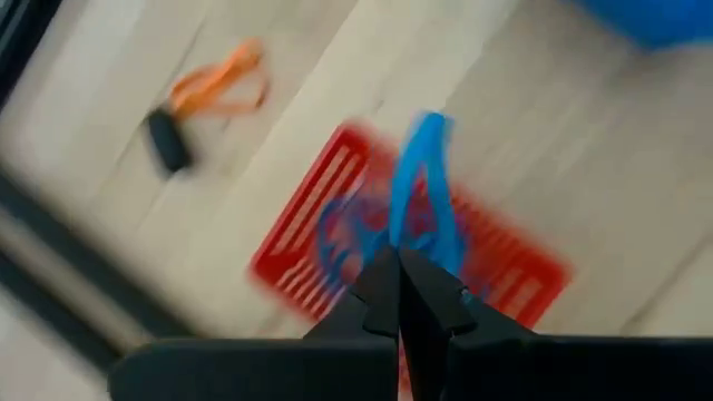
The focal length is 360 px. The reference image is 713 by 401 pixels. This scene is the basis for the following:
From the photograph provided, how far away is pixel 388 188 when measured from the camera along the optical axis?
25.8 cm

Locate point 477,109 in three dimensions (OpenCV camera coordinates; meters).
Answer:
(0.082, -0.066, 0.249)

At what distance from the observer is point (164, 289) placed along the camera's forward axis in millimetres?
292

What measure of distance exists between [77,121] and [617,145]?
41.0 centimetres

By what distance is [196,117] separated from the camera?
0.279m

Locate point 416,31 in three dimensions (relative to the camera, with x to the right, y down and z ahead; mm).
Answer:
(40, -121, 252)

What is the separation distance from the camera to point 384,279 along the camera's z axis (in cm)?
8.0

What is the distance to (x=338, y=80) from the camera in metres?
0.262

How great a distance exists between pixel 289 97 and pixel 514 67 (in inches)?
6.30

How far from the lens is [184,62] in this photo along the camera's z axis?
0.913 feet

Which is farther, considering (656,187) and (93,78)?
(93,78)

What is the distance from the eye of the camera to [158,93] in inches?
11.14

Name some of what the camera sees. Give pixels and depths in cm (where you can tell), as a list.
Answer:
- red basket (333, 183): 24.3 cm
- blue rubber band (425, 177)

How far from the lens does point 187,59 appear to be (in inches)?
10.93

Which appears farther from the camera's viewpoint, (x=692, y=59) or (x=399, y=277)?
(x=692, y=59)

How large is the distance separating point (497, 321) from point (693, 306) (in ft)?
0.878

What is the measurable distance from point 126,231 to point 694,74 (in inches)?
16.73

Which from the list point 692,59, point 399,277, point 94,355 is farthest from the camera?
point 94,355
